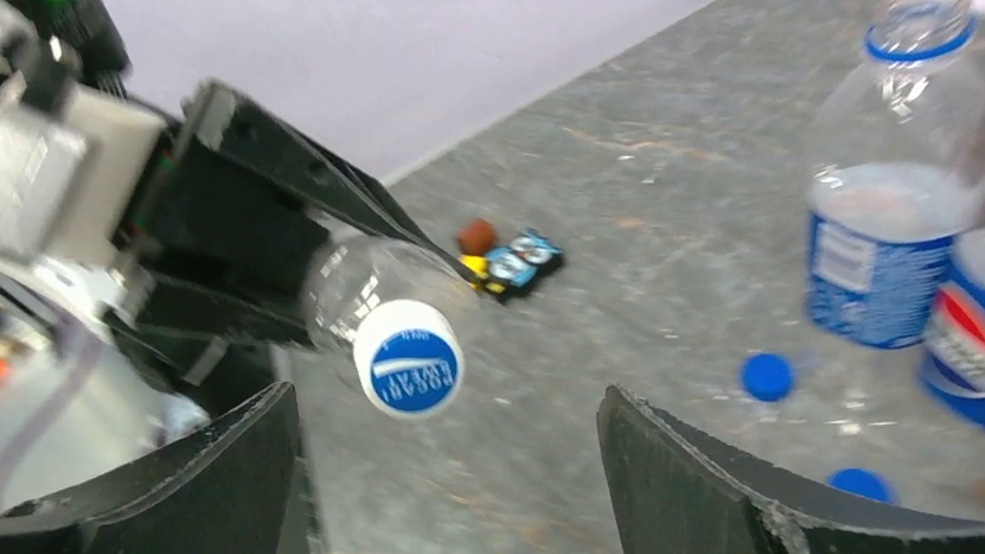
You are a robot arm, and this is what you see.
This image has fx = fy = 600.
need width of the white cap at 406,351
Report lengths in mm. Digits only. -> 28
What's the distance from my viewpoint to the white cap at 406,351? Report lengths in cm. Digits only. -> 16.3
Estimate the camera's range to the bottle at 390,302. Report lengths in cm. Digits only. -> 17.6
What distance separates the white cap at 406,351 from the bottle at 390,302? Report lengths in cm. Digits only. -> 1.9
